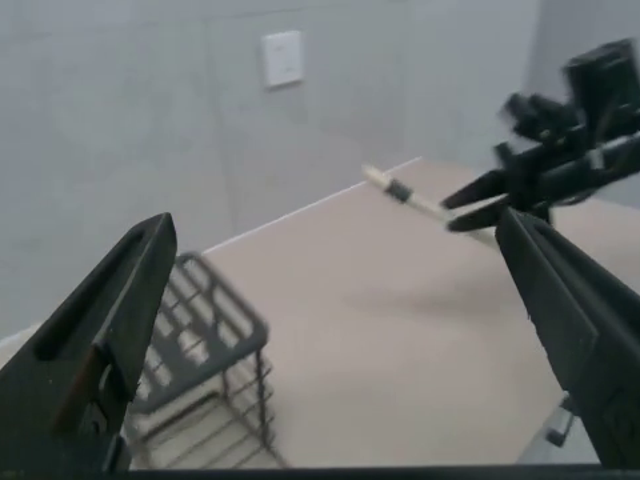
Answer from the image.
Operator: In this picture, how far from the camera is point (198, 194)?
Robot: Its depth is about 0.725 m.
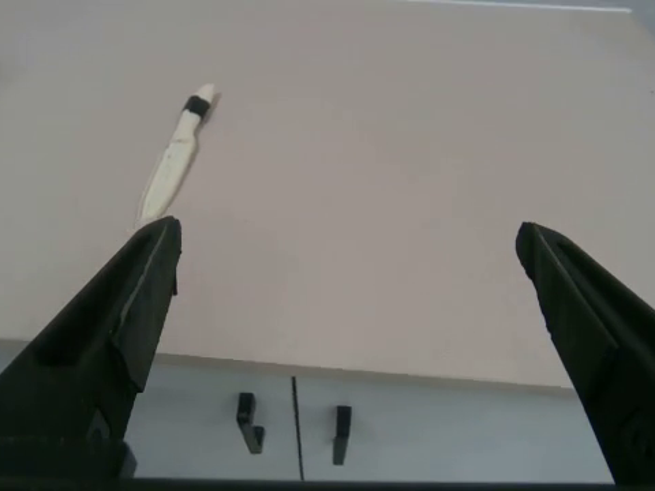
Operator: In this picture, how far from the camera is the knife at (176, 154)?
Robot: Its depth is about 0.374 m.
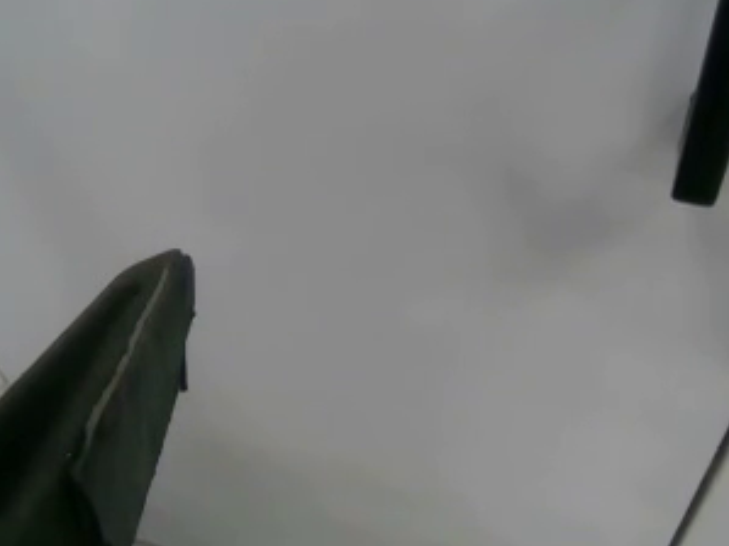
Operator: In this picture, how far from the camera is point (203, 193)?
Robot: Its depth is about 0.291 m.
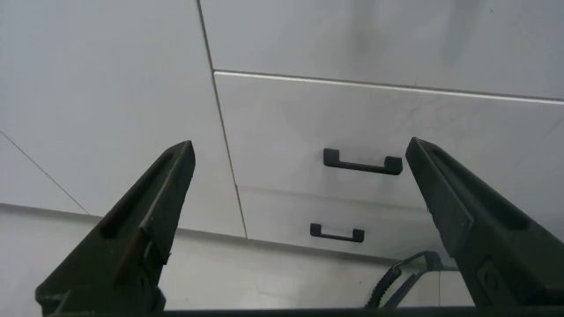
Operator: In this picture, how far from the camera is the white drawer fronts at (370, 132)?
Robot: Its depth is about 0.344 m.
